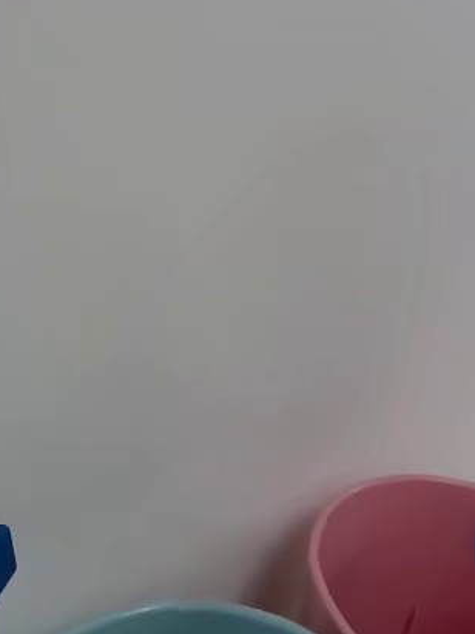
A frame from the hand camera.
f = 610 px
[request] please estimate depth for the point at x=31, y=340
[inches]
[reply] About 8.2 inches
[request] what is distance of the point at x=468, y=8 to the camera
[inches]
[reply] About 11.4 inches
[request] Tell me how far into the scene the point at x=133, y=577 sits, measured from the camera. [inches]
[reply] About 10.9 inches
